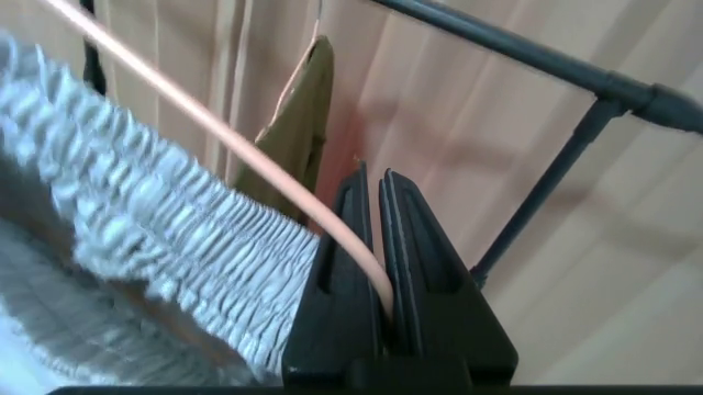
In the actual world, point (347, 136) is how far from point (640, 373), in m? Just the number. 0.829
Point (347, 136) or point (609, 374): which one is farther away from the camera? point (609, 374)
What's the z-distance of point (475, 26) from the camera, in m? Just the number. 0.269
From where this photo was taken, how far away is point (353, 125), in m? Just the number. 0.646
